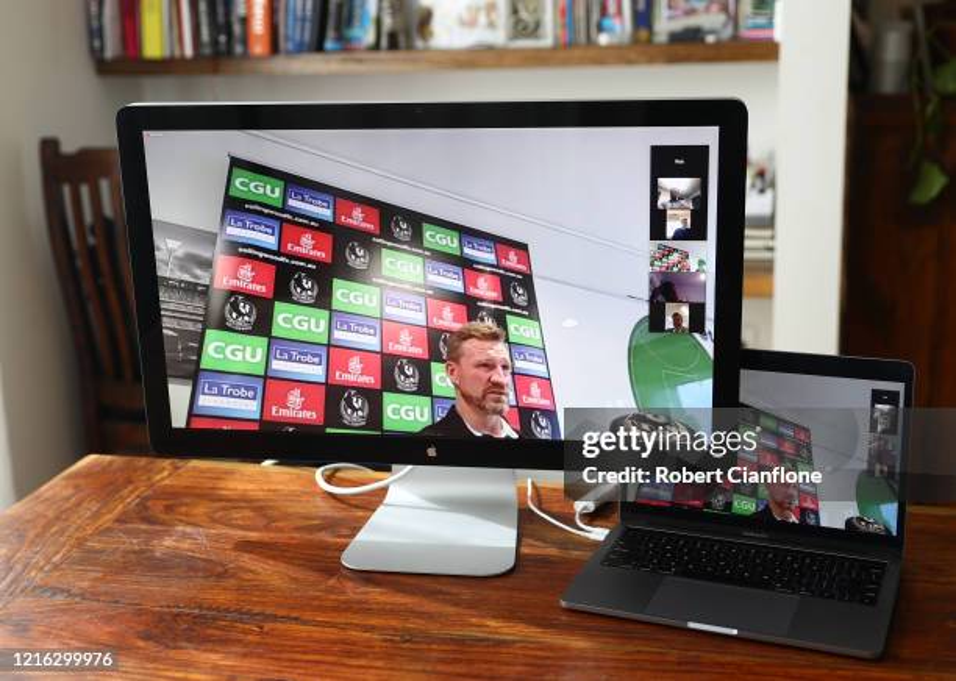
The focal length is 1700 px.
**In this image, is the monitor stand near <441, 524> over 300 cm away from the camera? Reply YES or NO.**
NO

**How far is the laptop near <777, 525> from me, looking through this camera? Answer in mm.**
1699

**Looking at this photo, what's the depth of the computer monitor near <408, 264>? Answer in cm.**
172.0

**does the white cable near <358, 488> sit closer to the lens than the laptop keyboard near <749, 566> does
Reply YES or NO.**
NO

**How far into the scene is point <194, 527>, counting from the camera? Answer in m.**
1.812

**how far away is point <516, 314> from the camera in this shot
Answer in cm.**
171.5

